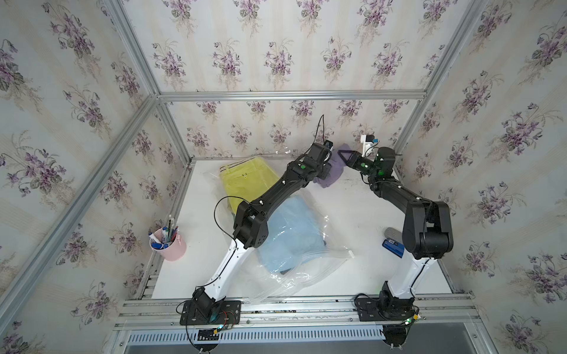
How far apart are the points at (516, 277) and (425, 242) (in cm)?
39.7
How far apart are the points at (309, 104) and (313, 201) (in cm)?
46.5
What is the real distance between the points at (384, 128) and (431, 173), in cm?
31.7
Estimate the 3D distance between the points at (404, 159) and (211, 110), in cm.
105.5
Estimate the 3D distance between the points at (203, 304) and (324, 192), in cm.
70.0
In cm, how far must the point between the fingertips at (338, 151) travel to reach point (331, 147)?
8.0
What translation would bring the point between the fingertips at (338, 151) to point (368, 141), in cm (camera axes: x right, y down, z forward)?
9.8, -3.0, -6.9
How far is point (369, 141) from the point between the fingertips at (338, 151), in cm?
13.0
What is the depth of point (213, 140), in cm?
117.6
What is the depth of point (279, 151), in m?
1.20
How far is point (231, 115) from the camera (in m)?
1.06
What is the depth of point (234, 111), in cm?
105.4
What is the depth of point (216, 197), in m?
1.00
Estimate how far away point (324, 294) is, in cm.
77.4
